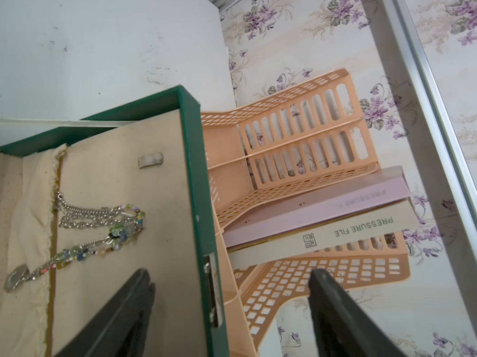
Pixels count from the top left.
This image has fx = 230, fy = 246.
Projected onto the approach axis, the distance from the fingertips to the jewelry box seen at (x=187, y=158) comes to 61 mm.
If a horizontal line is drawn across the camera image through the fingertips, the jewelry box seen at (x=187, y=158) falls above it.
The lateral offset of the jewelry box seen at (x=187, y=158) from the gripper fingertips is 25 mm left.
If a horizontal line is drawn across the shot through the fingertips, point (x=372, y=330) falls below it.
